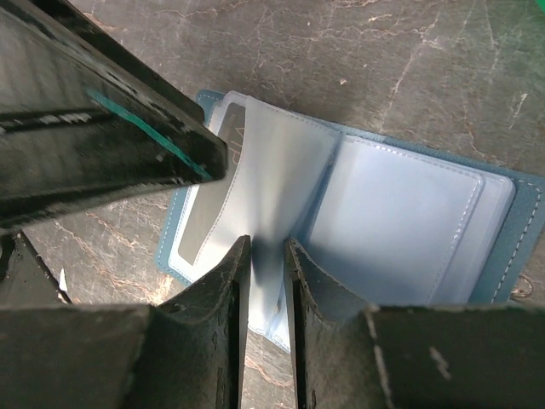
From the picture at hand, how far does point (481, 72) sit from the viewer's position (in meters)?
0.120

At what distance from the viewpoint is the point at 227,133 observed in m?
0.168

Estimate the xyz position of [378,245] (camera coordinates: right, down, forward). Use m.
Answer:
(0.043, 0.016, 0.132)

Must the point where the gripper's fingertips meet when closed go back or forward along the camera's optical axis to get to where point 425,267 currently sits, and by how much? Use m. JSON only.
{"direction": "back", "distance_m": 0.024}

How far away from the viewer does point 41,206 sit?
0.084 m

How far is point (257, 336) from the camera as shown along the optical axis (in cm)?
16.4

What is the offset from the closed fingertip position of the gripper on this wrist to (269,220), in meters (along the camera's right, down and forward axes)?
(0.001, -0.011, 0.001)

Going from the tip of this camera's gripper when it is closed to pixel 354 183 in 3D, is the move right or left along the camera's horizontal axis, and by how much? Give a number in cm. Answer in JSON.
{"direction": "right", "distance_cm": 3.7}

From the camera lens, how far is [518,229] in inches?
4.47

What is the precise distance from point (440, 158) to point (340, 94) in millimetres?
50

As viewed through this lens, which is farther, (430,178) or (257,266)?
(257,266)

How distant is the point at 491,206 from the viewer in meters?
0.116

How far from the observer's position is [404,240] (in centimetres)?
12.8

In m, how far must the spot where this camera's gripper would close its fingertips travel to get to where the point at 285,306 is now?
0.030

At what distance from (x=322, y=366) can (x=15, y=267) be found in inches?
12.50

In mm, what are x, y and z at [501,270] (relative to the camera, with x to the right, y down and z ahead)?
(81, 23, 115)

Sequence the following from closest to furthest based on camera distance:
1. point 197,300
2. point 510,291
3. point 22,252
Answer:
point 197,300
point 510,291
point 22,252

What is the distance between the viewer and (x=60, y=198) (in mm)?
87

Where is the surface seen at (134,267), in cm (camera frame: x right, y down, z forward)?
(-8.6, 3.9, 20.9)

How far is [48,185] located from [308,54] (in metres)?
0.119

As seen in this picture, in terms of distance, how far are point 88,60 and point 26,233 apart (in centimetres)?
26.0

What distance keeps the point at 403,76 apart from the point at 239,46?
0.085 metres

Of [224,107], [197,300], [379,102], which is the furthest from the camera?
[224,107]

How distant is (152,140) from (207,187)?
81mm

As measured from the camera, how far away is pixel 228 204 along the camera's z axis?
16.5cm

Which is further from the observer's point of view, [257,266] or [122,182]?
[257,266]

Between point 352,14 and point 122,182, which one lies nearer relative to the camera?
point 122,182
